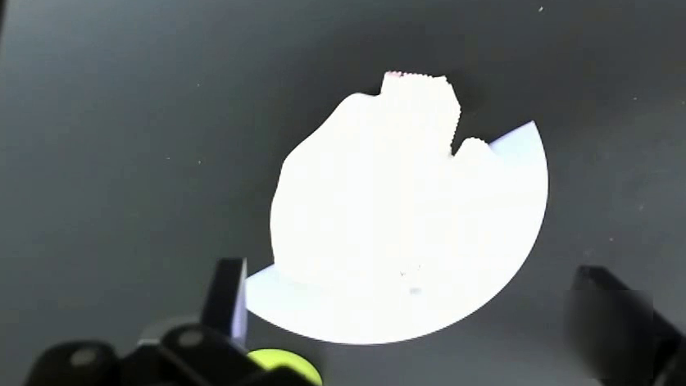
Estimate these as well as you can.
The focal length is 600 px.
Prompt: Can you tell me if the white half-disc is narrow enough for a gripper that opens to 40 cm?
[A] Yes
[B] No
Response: A

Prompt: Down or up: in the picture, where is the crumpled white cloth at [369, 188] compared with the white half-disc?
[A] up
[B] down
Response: A

